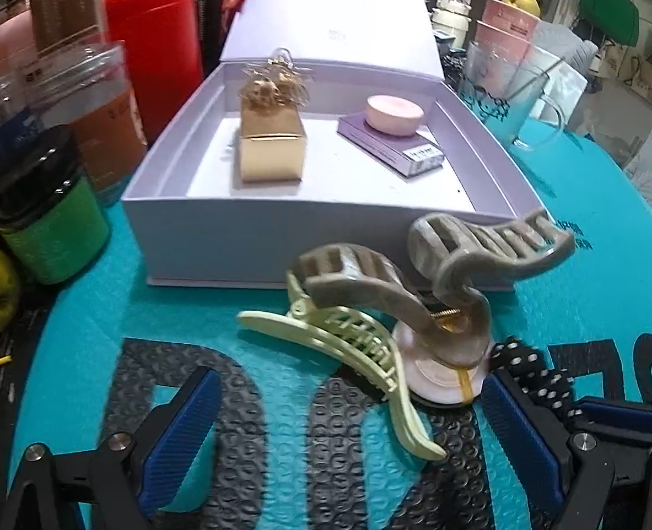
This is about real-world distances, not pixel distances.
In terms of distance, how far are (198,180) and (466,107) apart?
0.228m

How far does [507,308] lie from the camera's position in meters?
0.183

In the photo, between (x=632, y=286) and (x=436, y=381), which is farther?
(x=632, y=286)

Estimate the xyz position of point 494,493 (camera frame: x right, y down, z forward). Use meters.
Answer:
(0.075, 0.104, 0.113)

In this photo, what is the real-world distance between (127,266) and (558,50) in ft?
2.727

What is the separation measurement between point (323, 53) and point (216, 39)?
0.507 ft

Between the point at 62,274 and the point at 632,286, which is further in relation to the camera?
the point at 632,286

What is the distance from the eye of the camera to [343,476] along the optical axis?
0.392ft

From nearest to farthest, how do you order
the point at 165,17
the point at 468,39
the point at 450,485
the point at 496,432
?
the point at 496,432, the point at 450,485, the point at 165,17, the point at 468,39

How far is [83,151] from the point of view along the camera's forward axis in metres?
0.175

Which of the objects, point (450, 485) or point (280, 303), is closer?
point (450, 485)

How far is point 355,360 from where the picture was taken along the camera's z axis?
14.5 cm

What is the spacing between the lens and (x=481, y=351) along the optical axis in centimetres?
14.5

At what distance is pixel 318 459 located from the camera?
12.4 cm

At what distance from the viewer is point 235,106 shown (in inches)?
12.04

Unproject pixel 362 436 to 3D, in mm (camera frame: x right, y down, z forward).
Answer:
(15, 74, 132)

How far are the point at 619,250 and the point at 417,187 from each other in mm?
221

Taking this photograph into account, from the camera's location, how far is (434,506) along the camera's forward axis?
111 millimetres

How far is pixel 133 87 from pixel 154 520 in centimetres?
29.0

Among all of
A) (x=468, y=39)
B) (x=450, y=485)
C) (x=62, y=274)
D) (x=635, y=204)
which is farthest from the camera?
(x=468, y=39)

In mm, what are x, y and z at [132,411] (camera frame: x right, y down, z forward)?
(-90, 66, 126)

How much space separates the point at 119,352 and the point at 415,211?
0.521ft

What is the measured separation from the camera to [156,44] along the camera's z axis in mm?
206
